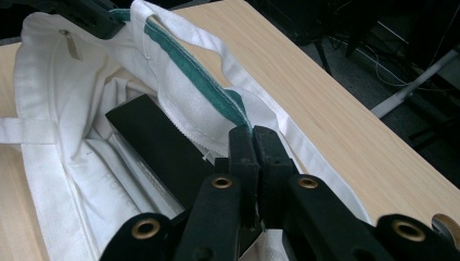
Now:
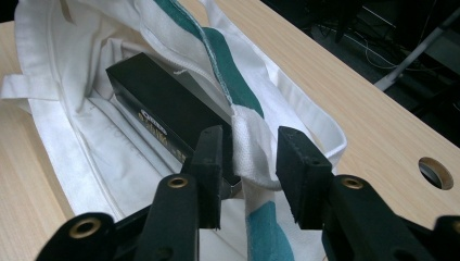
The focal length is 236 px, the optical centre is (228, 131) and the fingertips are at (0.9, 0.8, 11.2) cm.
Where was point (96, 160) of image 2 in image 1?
[88, 214]
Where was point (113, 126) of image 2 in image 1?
[110, 176]
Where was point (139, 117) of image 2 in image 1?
[139, 166]
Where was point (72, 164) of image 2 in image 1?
[61, 220]
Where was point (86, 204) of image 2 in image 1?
out of view
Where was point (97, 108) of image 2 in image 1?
[94, 152]
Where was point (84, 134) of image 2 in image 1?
[77, 183]
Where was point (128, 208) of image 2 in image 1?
out of view
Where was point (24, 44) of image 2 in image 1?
[23, 83]
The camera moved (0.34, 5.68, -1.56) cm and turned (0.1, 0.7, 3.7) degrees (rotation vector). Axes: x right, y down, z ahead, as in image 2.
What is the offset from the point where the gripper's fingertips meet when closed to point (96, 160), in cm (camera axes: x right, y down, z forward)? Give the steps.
Match in image 1: (88, 214)
Lens distortion: small
With the camera's turn undone = (88, 214) rotated by (-0.1, -0.7, -3.7) degrees = (90, 224)
Parallax in y = 224 − 160 = 64 px
Pixels from centre = 224 − 131 = 93 px
Depth = (focal length × move down − pixels from centre × move ahead) ÷ parallax = (236 × 5.68 − 93 × (-1.56)) ÷ 64 = (1340.48 − (-145.08)) ÷ 64 = 1485.56 ÷ 64 = 23.2 cm
Right of the camera ≈ -13.2 cm
Down from the camera ≈ 2.9 cm
Offset = (right, down, depth) − fingertips = (-13.2, 2.9, 23.2) − (0.9, 0.8, 11.2) = (-14.1, 2.1, 12.0) cm
If I closed now, would that point be between the fingertips? no
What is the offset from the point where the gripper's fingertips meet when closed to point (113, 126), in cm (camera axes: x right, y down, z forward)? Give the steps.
Match in image 1: (110, 176)
Lens distortion: small
With the camera's turn undone = (110, 176) rotated by (-0.1, -0.7, -3.7) degrees = (110, 184)
Parallax in y = 184 − 126 = 58 px
Pixels from centre = 184 − 131 = 53 px
Depth = (focal length × move down − pixels from centre × move ahead) ÷ parallax = (236 × 5.68 − 53 × (-1.56)) ÷ 58 = (1340.48 − (-82.68)) ÷ 58 = 1423.16 ÷ 58 = 24.5 cm
Right of the camera ≈ -12.1 cm
Down from the camera ≈ -0.5 cm
Offset = (right, down, depth) − fingertips = (-12.1, -0.5, 24.5) − (0.9, 0.8, 11.2) = (-13.0, -1.3, 13.3) cm
If I closed now, would that point be between the fingertips? no
